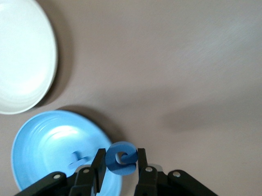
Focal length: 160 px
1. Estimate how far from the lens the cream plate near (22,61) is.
268 mm.
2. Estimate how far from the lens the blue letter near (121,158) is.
137 mm.
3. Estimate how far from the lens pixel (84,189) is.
89 mm.
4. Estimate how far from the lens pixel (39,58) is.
260 mm.
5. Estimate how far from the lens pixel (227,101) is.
214 mm.
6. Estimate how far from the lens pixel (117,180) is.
252 mm.
